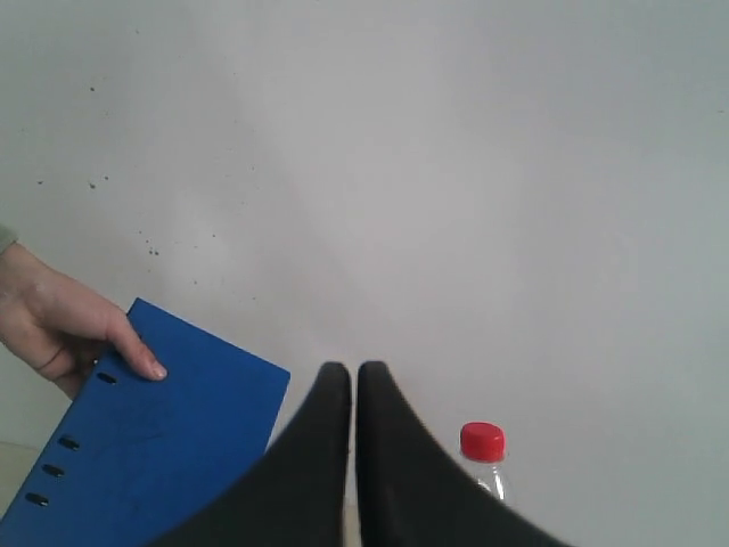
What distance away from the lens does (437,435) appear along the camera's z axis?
0.683m

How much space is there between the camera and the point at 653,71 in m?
0.553

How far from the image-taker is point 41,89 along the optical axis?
0.690 metres

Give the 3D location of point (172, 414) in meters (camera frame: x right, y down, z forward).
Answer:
(-0.116, 0.099, 0.344)

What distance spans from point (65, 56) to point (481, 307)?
57.2 cm

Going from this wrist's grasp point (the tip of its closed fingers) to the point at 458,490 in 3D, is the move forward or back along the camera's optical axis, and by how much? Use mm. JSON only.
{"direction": "back", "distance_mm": 48}

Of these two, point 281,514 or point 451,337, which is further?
point 451,337

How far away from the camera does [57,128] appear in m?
0.696

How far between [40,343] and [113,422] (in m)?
0.071

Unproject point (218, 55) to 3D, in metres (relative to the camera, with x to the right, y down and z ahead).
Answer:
(-0.165, -0.223, 0.644)

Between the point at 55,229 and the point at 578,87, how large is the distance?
64.7 cm

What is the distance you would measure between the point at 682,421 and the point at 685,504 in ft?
0.307

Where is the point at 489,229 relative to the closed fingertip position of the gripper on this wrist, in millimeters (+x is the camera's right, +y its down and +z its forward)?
(139, -56, 496)

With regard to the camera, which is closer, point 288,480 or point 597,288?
point 288,480

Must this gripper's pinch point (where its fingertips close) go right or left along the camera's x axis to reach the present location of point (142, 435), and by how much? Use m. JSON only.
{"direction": "left", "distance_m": 0.128}

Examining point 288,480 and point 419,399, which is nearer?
point 288,480

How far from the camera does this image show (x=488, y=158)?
60.3 cm

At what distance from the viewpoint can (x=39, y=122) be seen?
2.292ft

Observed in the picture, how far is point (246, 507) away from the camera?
0.066 m

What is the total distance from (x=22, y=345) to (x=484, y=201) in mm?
446

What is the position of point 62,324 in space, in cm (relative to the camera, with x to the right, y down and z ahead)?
(-18.2, 4.4, 34.3)

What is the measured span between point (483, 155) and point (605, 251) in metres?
0.162

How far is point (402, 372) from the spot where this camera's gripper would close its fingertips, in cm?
57.0

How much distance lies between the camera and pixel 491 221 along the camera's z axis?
0.614 meters

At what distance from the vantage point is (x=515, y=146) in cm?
59.5
